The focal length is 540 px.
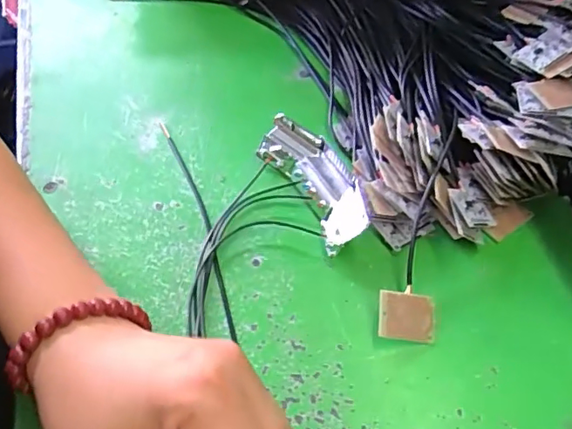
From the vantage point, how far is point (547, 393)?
27.9 cm

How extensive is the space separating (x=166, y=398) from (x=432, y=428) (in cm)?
14.7

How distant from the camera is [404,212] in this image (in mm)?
316

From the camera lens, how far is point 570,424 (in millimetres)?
270

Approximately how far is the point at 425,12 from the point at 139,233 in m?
0.266

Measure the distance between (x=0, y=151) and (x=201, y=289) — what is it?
5.37 inches

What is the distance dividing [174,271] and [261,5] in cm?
25.4

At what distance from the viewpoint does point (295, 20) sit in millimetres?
448

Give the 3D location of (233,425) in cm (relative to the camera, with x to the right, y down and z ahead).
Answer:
(-1.8, 7.2, 18.5)

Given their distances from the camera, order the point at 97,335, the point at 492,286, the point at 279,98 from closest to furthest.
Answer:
the point at 97,335, the point at 492,286, the point at 279,98

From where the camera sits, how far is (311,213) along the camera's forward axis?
344mm

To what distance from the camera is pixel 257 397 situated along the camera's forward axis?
201 mm

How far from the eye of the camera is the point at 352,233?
31.3 cm

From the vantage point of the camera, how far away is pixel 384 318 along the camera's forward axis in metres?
0.290

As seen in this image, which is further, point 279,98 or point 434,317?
point 279,98

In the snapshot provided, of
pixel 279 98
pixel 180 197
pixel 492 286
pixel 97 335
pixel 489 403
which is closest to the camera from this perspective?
pixel 97 335

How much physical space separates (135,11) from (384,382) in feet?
1.247

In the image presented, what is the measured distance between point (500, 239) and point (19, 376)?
0.883ft

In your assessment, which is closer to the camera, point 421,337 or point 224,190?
point 421,337

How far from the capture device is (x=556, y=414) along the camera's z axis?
0.273m

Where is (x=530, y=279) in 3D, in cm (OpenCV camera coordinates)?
(14.2, 3.8, 31.7)

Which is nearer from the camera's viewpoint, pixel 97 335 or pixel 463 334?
pixel 97 335

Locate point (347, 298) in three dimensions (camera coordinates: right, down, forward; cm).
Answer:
(3.5, 4.8, 31.0)
